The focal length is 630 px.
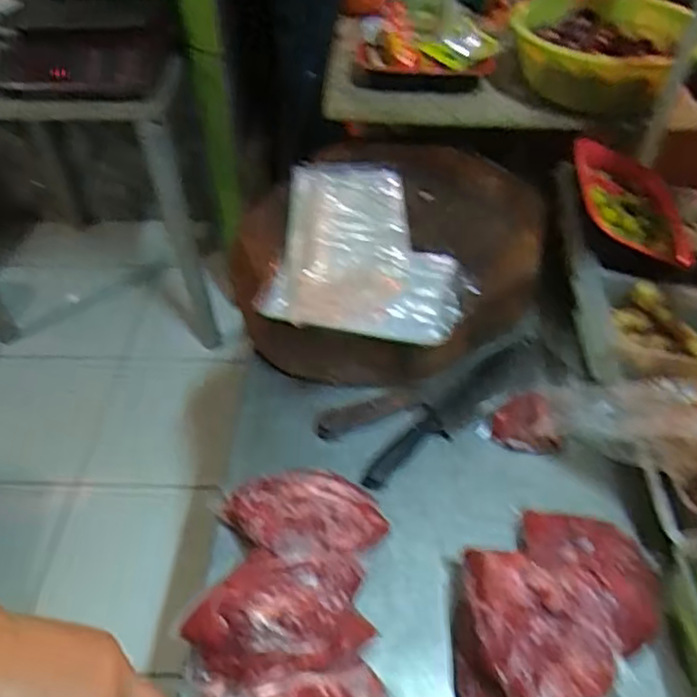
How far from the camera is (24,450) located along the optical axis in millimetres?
1582

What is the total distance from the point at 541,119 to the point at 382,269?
17.13 inches

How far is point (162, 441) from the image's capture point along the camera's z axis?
4.960 ft

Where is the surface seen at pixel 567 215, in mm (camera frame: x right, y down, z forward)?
(295, -179, 854)

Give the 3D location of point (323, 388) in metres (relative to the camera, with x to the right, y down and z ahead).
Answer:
(-0.031, 0.050, 0.791)

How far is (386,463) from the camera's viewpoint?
0.708 meters

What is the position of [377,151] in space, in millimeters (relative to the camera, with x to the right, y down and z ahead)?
(47, -327, 1049)

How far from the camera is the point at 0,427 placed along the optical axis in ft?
5.291

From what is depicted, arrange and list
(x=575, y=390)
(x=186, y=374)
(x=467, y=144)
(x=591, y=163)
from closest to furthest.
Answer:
(x=575, y=390), (x=591, y=163), (x=467, y=144), (x=186, y=374)

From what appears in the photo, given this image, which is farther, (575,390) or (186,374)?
(186,374)

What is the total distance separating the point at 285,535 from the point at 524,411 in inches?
12.26

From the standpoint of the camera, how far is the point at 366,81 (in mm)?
1061

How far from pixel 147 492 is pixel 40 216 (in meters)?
1.019

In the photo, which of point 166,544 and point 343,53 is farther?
point 166,544

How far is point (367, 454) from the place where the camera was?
28.12 inches

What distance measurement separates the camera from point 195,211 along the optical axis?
196.4 cm

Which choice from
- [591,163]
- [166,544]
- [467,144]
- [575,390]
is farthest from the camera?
[166,544]

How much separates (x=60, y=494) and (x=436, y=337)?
106.9 centimetres

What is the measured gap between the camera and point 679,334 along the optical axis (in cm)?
73.9

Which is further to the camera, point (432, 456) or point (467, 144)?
point (467, 144)

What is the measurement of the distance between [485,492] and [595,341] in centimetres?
21.0

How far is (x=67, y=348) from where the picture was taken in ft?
5.590

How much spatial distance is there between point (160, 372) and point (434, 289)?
1088mm
